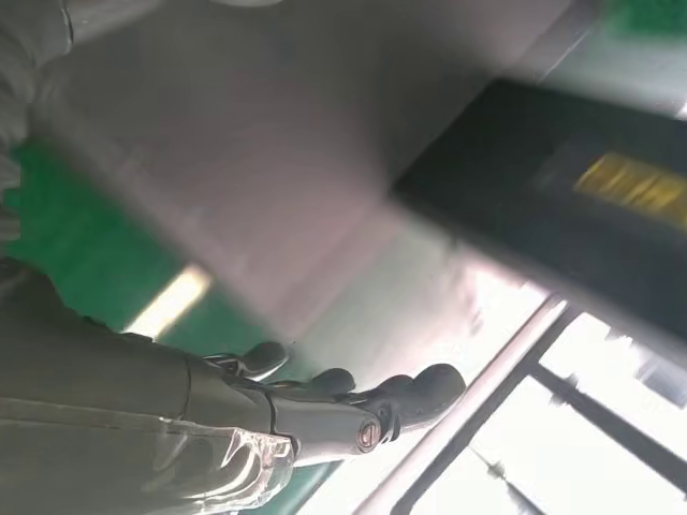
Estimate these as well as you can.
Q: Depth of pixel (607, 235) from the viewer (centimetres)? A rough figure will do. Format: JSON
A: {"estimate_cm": 27}
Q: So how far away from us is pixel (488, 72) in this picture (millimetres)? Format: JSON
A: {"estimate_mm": 383}
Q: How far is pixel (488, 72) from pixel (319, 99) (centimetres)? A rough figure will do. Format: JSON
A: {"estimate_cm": 17}
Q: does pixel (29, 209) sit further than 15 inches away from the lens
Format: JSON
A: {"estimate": false}
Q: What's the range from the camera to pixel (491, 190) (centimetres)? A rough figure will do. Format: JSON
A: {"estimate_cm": 32}
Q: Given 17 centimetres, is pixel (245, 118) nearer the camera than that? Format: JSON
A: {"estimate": false}
